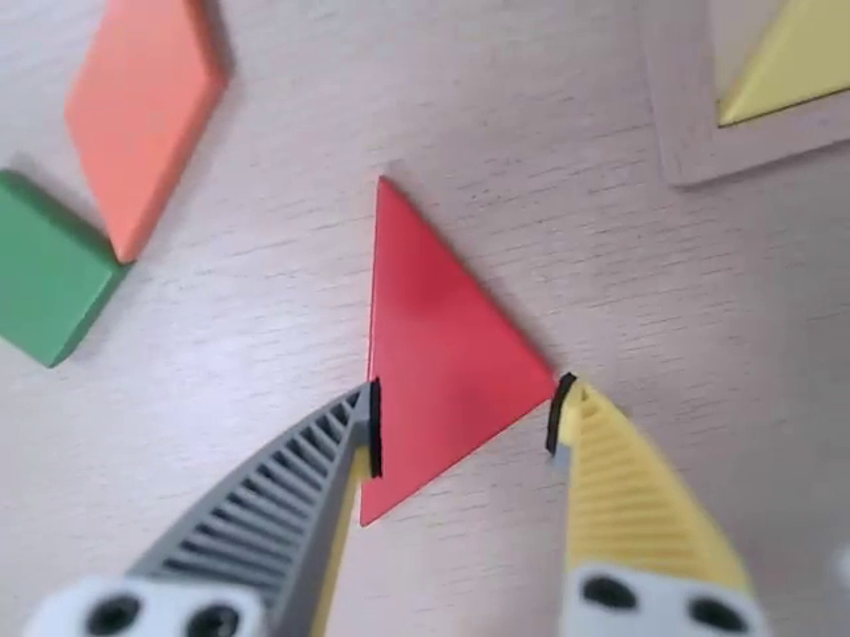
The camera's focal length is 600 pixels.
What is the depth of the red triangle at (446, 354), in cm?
15.1
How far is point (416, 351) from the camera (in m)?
0.15
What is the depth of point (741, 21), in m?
0.12
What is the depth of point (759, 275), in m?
0.15
